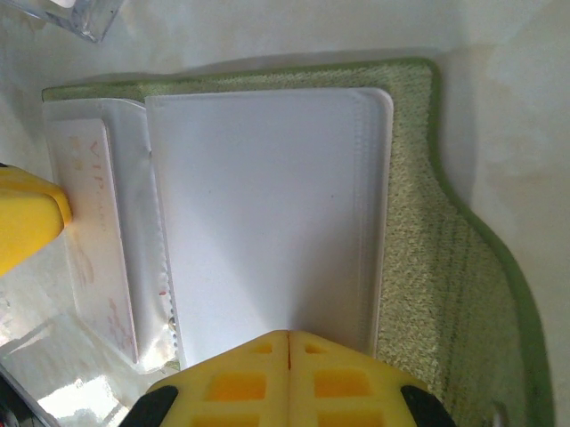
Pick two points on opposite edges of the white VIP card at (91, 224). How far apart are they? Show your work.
Real size ≈ 8.6 cm
Edges: (74, 120), (112, 345)
Size in pixels = √((112 − 74)² + (345 − 120)²) = 228 px
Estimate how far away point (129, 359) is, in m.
0.130
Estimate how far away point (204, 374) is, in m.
0.068
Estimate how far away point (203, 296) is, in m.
0.110
